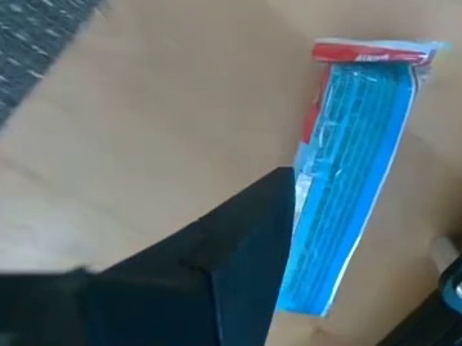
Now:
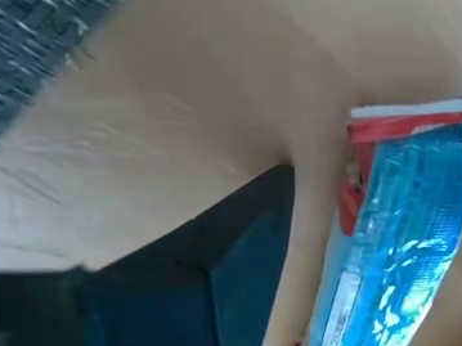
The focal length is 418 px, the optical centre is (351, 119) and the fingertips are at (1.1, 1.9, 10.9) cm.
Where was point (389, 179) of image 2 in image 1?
[337, 94]
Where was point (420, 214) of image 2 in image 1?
[360, 128]
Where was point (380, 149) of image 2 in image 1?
[333, 70]
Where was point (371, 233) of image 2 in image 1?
[322, 140]
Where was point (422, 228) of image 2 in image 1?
[362, 140]
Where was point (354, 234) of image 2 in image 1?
[310, 140]
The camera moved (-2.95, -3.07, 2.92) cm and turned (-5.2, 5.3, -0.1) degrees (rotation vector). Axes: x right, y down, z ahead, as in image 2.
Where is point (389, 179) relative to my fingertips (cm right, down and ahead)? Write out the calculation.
Same point in image 1: (337, 94)
Lens distortion: small
Without the rotation = (337, 94) rotated by (5.2, -5.3, 0.1) degrees = (298, 55)
Parallax in y = 55 - 179 = -124 px
Pixels from centre = 55 - 119 = -64 px
Depth = (focal length * move down - pixels from centre * move ahead) / parallax = (418 * (-3.07) - (-64) * 2.92) / (-124) = (-1283.26 - (-186.88)) / (-124) = -1096.38 / (-124) = 8.8 cm
Right of the camera = (x - centre x) * depth / focal length = (389 - 351) * 8.8 / 418 = 0.8 cm
Down from the camera = (y - centre y) * depth / focal length = (179 - 119) * 8.8 / 418 = 1.3 cm
Offset = (right, down, depth) - fingertips = (0.8, 1.3, 8.8) - (1.1, 1.9, 10.9) = (-0.3, -0.6, -2.1) cm
If I closed now, would that point be between the fingertips? maybe
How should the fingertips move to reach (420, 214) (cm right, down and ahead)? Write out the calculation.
Same point in image 1: (360, 128)
Lens distortion: small
Without the rotation = (360, 128) rotated by (5.2, -5.3, 0.1) degrees = (321, 90)
Parallax in y = 90 - 214 = -124 px
Pixels from centre = 90 - 119 = -29 px
Depth = (focal length * move down - pixels from centre * move ahead) / parallax = (418 * (-3.07) - (-29) * 2.92) / (-124) = (-1283.26 - (-84.68)) / (-124) = -1198.58 / (-124) = 9.7 cm
Right of the camera = (x - centre x) * depth / focal length = (420 - 351) * 9.7 / 418 = 1.6 cm
Down from the camera = (y - centre y) * depth / focal length = (214 - 119) * 9.7 / 418 = 2.2 cm
Offset = (right, down, depth) - fingertips = (1.6, 2.2, 9.7) - (1.1, 1.9, 10.9) = (0.5, 0.3, -1.2) cm
If I closed now, would that point be between the fingertips? yes
